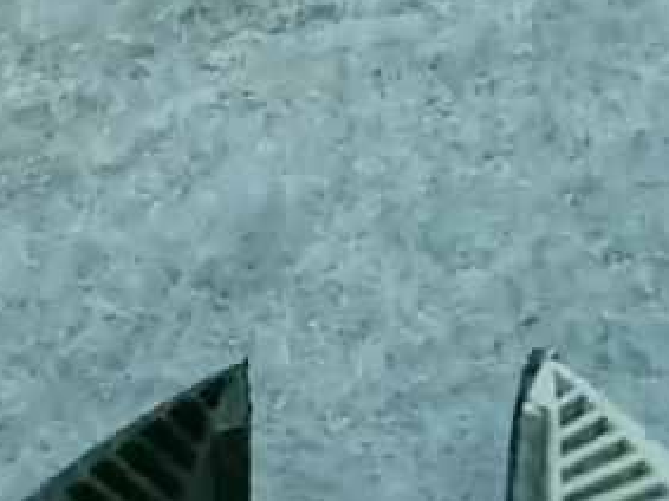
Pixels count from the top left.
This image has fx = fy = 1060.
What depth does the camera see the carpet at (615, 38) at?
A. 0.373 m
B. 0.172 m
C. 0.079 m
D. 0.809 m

B

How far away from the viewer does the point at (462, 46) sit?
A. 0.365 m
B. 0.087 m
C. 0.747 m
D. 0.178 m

D

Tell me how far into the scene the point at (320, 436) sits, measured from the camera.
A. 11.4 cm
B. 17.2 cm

B

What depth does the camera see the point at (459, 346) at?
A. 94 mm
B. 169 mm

B

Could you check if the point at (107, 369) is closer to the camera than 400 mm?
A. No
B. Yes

B

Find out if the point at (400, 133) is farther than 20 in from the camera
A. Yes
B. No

B

